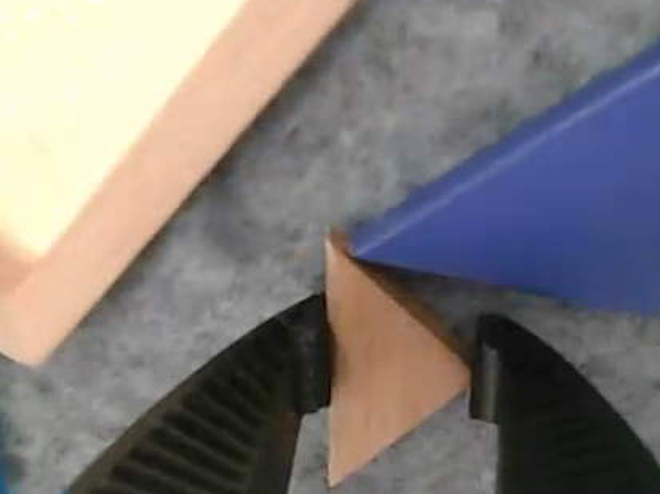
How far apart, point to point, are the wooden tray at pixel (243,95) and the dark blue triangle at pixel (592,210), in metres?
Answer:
0.058 metres
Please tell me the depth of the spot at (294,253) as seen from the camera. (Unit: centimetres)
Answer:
Roughly 12.8 centimetres.
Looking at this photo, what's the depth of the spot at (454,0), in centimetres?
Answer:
Approximately 10.5 centimetres.
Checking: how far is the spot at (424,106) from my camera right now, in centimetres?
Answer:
I'd estimate 11.3 centimetres.
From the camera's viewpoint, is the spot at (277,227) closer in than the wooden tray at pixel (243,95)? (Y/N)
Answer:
N.
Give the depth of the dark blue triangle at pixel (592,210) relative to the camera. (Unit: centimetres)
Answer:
Approximately 11.5 centimetres.
